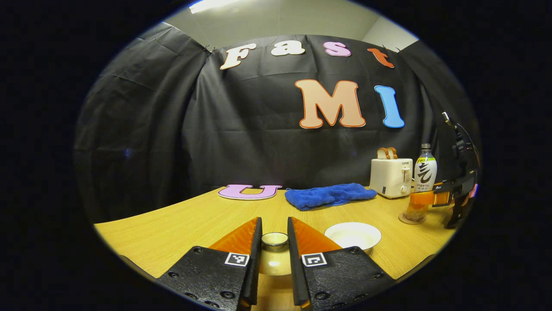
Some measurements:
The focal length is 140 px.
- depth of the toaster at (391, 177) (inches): 13.6
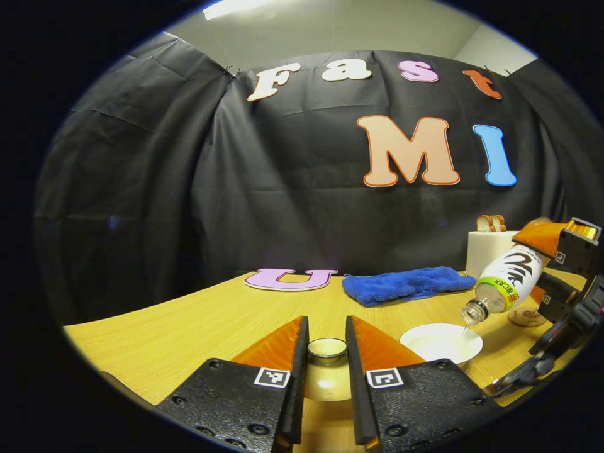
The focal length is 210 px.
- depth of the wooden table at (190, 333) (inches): 8.9
